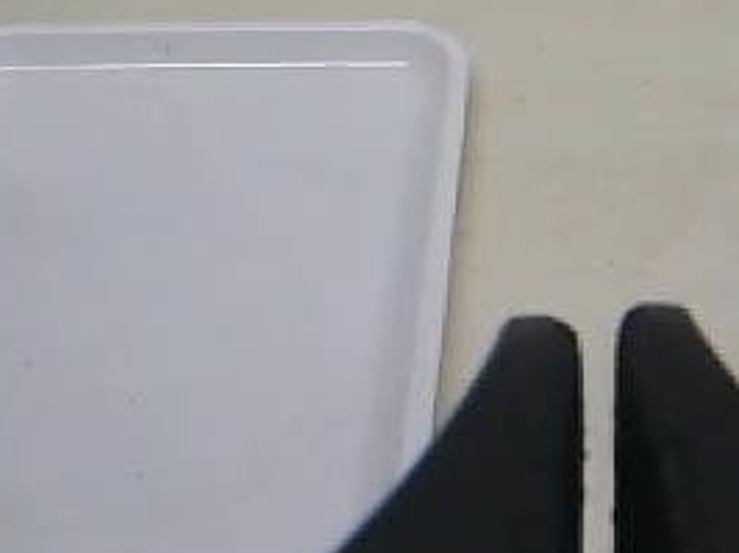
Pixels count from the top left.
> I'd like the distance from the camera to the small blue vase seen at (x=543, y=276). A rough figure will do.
I can't find the small blue vase in this picture.
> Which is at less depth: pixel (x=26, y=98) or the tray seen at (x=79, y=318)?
the tray seen at (x=79, y=318)
